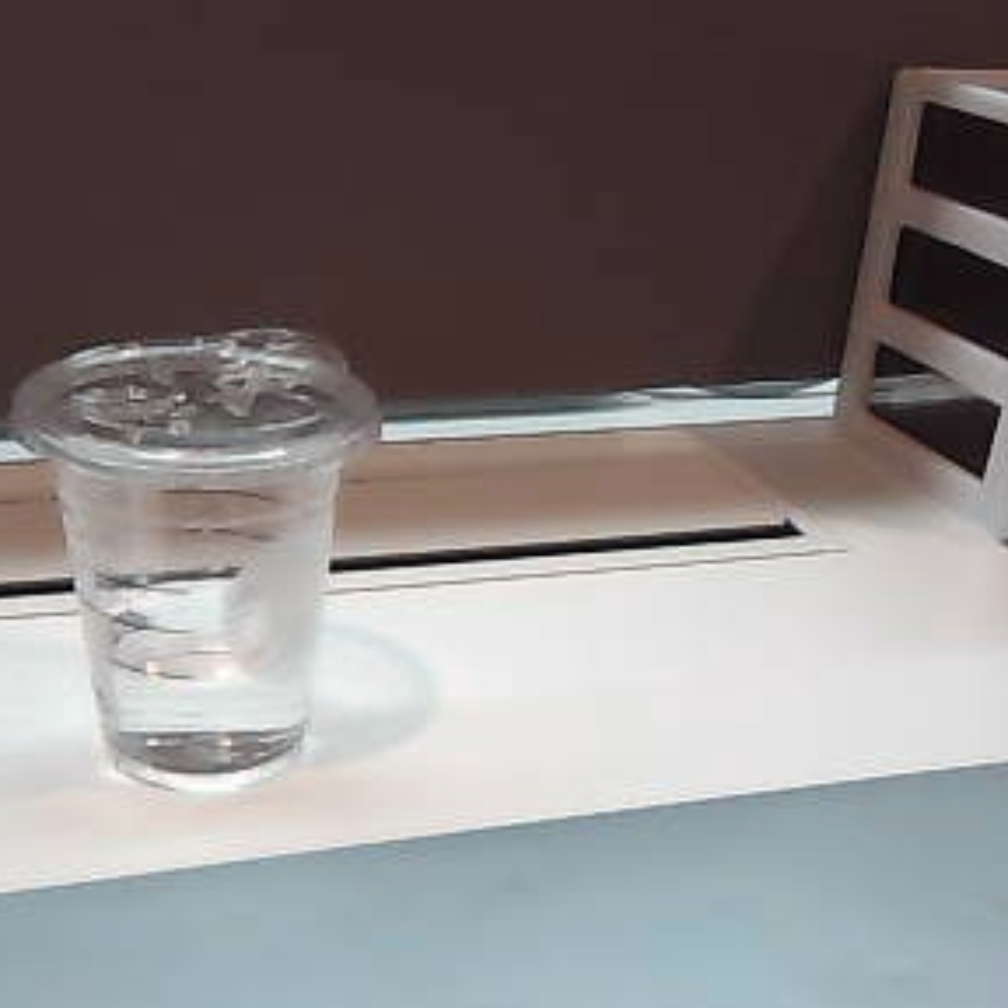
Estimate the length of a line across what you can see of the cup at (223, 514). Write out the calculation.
True size ≈ 12.1 cm
Edge pixels: (173, 342), (295, 755)
Size in the image = √((295 − 173)² + (755 − 342)²) = 431 px
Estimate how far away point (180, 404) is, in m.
0.41
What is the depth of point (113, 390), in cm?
41.6
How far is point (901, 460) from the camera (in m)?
0.70
